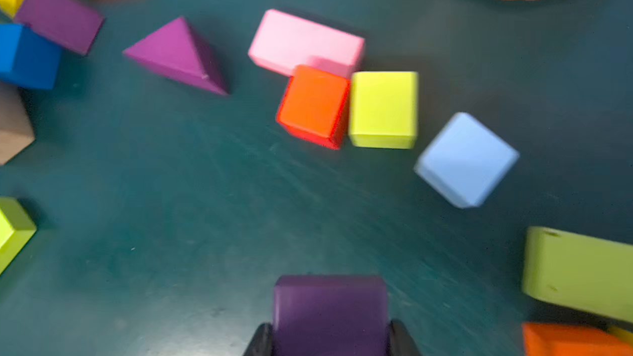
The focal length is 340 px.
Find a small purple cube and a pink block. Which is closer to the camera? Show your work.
Small purple cube: pixel (52, 13), depth ≈ 22.0 cm
Pink block: pixel (289, 42), depth ≈ 19.4 cm
Depths: 19.4 < 22.0
Closer: pink block
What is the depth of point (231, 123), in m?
0.207
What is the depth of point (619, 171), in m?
0.167
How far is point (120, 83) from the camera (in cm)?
22.6
